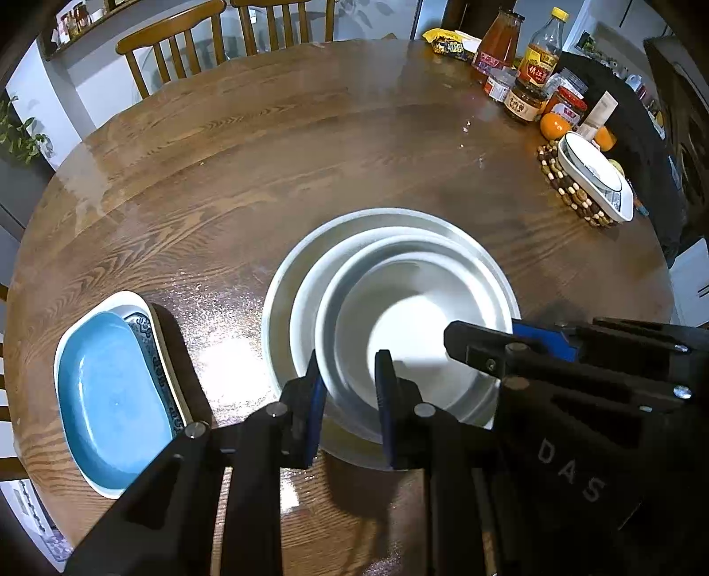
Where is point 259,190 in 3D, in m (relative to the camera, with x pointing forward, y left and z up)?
(0.225, 0.089, 0.090)

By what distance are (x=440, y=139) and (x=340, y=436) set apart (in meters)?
0.314

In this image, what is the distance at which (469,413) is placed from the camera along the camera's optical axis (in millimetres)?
104

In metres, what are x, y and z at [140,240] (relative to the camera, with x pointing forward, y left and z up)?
(0.197, 0.207, 0.047)

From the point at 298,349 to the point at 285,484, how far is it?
0.108m

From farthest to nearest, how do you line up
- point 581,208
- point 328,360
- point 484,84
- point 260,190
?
point 484,84 → point 581,208 → point 260,190 → point 328,360

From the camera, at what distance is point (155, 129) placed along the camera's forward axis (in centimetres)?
26.2

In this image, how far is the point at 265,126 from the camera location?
0.262 metres

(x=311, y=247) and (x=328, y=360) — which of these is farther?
(x=311, y=247)

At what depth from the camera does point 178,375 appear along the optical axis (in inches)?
6.35

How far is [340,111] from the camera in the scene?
28.1 centimetres

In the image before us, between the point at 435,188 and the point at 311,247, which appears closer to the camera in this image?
the point at 311,247

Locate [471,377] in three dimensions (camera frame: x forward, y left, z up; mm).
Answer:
(113, -53, -40)

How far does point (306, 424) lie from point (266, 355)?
0.054 m

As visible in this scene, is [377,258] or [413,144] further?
[413,144]

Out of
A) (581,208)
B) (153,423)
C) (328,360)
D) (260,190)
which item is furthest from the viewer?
(581,208)

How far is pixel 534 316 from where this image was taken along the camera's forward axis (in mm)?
203

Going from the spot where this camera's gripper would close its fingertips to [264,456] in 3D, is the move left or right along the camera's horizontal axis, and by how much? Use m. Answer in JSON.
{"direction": "left", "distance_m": 0.023}

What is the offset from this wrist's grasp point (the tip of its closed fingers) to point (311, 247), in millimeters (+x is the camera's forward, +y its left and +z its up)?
(7, 23, 56)

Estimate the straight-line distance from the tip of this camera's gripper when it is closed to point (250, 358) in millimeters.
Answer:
85

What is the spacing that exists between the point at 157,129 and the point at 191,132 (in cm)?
8.2

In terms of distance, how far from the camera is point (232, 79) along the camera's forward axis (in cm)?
31.4

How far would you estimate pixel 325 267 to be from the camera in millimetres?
131

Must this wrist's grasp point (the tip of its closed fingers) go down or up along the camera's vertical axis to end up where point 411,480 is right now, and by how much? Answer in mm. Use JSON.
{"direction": "down", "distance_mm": 96}

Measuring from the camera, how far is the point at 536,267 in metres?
0.222

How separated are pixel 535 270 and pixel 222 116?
40.6cm

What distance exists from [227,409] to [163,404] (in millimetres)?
47
